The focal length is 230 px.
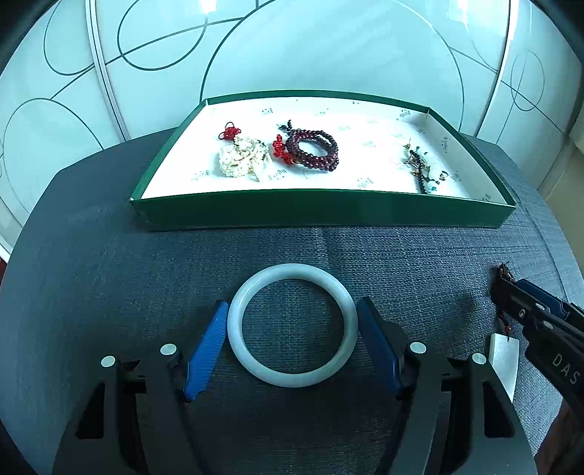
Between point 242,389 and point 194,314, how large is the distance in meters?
0.05

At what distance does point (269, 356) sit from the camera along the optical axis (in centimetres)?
10.8

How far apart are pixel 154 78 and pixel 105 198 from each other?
0.687ft

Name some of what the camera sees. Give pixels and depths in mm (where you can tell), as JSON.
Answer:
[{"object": "pale jade bangle", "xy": [291, 272]}, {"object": "pendant", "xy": [504, 353]}, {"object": "dark red bead bracelet", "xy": [315, 151]}, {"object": "shallow green box", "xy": [320, 212], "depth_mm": 149}]

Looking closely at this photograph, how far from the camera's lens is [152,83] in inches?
9.72

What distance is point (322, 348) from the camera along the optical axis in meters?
0.11

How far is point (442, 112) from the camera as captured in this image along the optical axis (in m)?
0.32

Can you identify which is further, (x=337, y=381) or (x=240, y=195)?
(x=240, y=195)

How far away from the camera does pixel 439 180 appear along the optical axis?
0.20 metres

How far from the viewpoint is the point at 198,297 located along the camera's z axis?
0.423ft

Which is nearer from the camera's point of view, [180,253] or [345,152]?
[180,253]

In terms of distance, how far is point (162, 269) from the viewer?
0.14 meters

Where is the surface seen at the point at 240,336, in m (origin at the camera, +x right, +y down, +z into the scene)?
(-0.027, 0.052, 0.109)

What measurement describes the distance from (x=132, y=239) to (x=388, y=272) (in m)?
0.20

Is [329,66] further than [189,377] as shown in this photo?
Yes

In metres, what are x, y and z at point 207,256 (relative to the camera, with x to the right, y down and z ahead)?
(-0.058, 0.013, 0.147)

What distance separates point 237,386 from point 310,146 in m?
0.22

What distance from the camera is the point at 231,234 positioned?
158 millimetres
